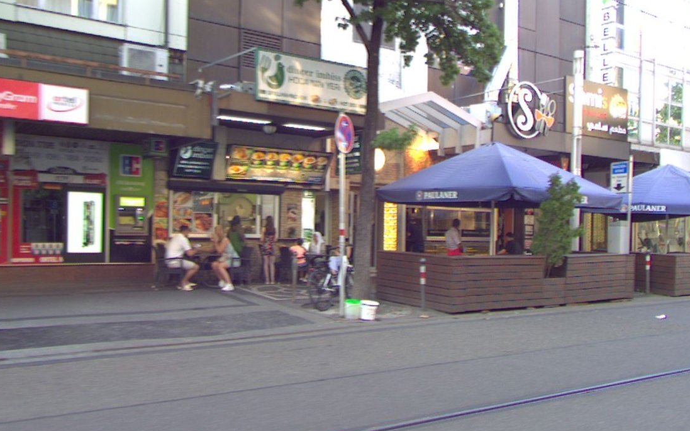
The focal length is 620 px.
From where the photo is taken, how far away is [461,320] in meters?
10.2

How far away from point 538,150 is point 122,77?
12.2 meters

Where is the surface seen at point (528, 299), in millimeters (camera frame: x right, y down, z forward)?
(3549, 1587, 12591)

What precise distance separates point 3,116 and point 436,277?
7.83 metres

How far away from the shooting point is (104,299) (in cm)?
1037

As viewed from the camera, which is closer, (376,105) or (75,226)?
(75,226)

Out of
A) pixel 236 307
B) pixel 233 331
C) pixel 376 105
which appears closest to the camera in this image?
pixel 233 331

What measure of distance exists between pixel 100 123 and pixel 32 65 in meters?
1.35

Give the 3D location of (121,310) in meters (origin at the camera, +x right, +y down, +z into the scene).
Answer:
(-3.60, 1.47, 9.61)

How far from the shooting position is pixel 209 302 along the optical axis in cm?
1063

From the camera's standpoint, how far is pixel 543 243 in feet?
42.4

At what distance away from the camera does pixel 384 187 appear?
49.3 ft

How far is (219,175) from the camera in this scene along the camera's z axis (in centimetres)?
1389

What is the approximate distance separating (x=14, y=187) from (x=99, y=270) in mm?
2328

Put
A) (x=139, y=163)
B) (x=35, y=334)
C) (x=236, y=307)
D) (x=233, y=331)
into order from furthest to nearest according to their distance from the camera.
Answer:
(x=139, y=163), (x=236, y=307), (x=233, y=331), (x=35, y=334)

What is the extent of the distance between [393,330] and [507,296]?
14.4 feet

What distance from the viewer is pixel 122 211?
42.6 feet

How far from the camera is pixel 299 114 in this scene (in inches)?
500

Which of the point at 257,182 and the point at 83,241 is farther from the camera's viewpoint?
the point at 257,182

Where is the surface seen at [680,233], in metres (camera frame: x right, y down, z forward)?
(13.73, 0.71, 27.23)

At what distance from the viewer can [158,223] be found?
13290 millimetres

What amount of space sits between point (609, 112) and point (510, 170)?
7.85 metres

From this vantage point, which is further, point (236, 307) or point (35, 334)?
point (236, 307)
